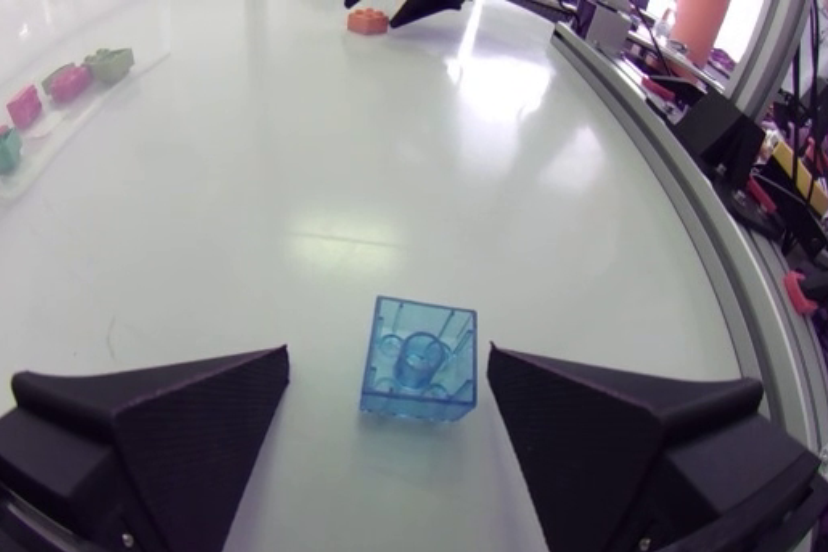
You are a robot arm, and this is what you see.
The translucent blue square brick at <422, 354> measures 3 cm across.
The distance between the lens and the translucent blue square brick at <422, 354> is 11 cm.
